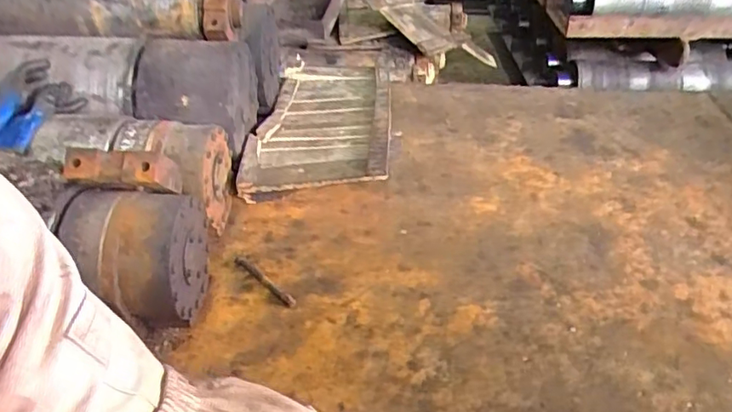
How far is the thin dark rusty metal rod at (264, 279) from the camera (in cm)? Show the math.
Opposite edges: (236, 257), (294, 305)
Actual size ≈ 15.7 cm
Size in pixels = √((294 − 236)² + (305 − 257)²) = 75 px
Focal length ≈ 580 px
Distance from the camera = focal length × actual size ÷ size in pixels = 580 × 15.7 ÷ 75 = 121.4 cm
